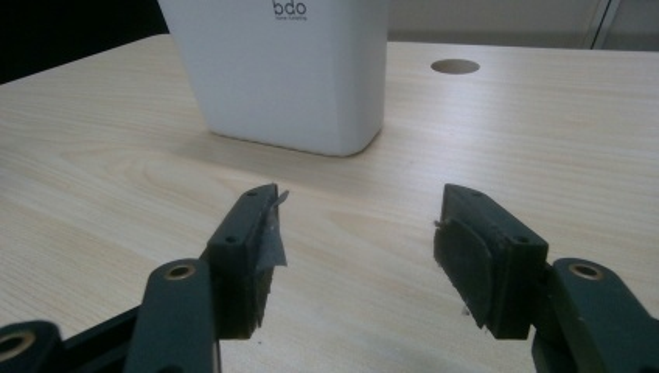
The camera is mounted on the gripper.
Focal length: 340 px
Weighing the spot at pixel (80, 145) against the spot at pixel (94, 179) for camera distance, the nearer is the spot at pixel (94, 179).
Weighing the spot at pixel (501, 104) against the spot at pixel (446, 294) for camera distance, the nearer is the spot at pixel (446, 294).
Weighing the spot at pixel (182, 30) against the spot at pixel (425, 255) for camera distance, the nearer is the spot at pixel (425, 255).
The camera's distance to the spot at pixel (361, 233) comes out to 17.4 centimetres.
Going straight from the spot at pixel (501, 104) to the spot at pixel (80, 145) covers 35.4 centimetres.
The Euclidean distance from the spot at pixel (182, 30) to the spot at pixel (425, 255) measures 20.6 centimetres.
